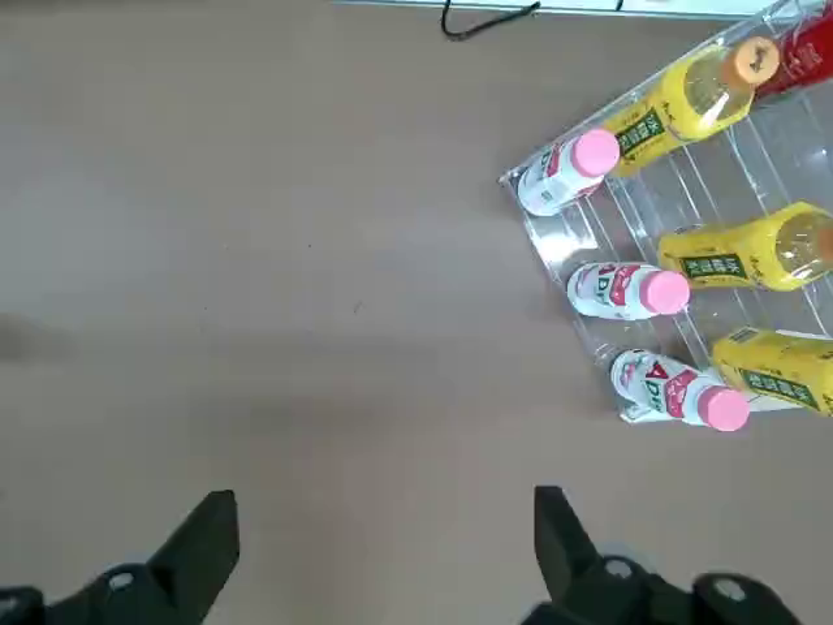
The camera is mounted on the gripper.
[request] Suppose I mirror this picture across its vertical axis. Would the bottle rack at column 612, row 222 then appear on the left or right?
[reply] left
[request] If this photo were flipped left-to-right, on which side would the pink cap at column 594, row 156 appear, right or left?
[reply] left
